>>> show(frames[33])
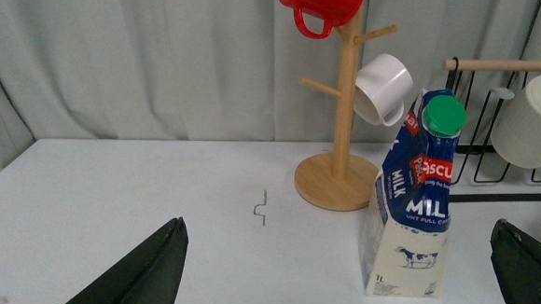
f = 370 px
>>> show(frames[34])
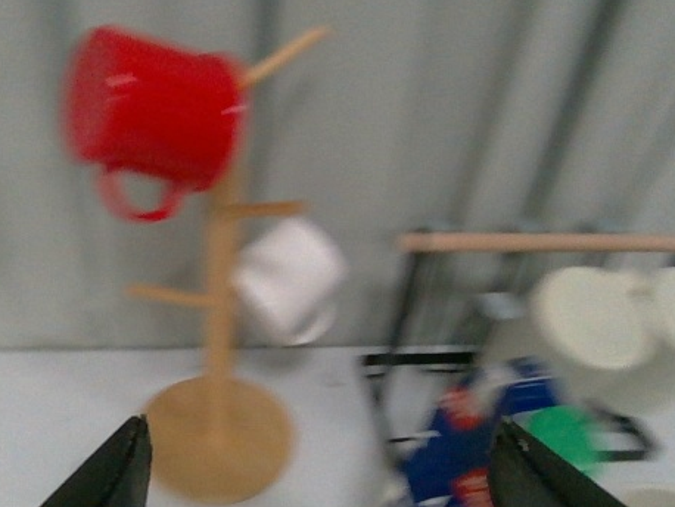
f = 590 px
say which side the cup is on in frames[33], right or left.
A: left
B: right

B: right

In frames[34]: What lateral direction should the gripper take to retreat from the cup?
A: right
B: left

A: right

